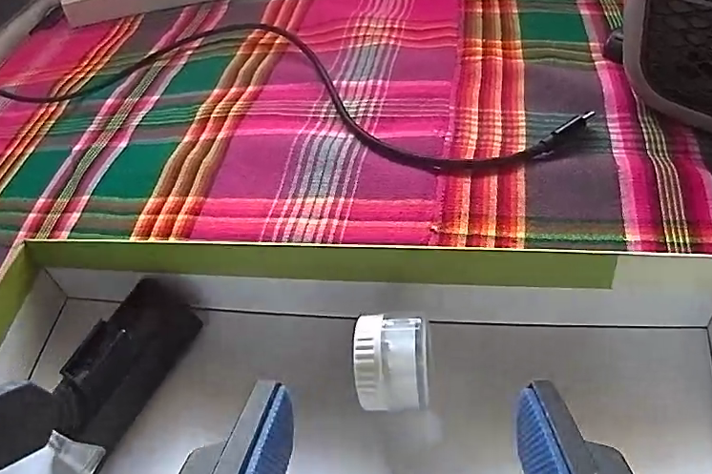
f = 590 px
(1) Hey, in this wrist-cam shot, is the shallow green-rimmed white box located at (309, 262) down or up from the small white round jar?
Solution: Up
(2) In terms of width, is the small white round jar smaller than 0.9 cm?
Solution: No
